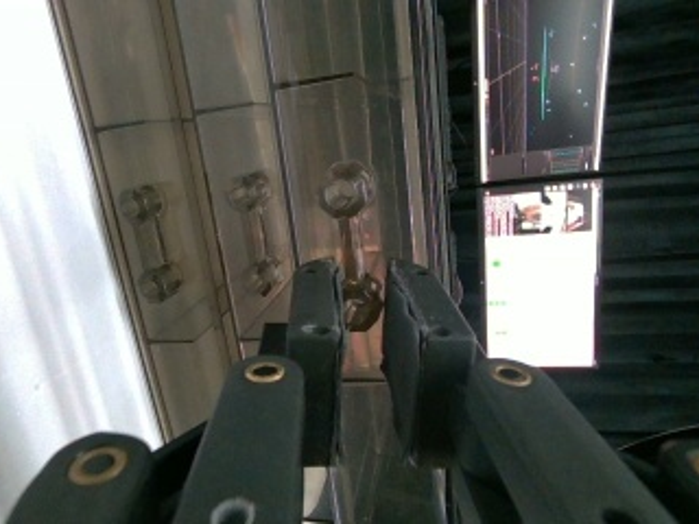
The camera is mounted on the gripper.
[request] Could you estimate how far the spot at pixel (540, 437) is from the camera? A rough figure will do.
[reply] About 6 cm.
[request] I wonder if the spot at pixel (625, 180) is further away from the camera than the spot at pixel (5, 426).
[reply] Yes.
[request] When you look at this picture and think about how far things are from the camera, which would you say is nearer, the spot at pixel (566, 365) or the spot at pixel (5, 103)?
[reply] The spot at pixel (5, 103).
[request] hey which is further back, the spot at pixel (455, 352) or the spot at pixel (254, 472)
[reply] The spot at pixel (455, 352).
